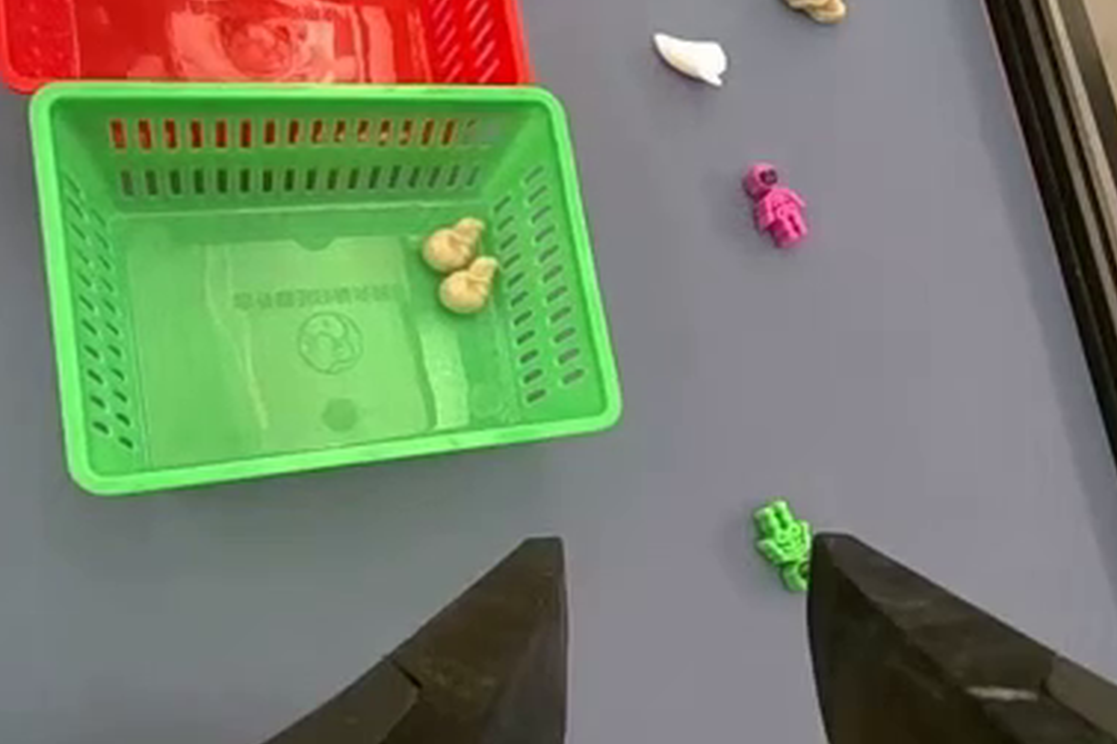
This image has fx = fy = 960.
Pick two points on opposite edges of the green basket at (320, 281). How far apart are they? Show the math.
True size ≈ 15.2 cm
Edge pixels: (50, 294), (587, 232)
Apparent size = √((587 − 50)² + (294 − 232)²) = 541 px
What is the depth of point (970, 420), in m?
0.419
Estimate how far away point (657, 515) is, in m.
0.355
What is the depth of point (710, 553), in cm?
35.9
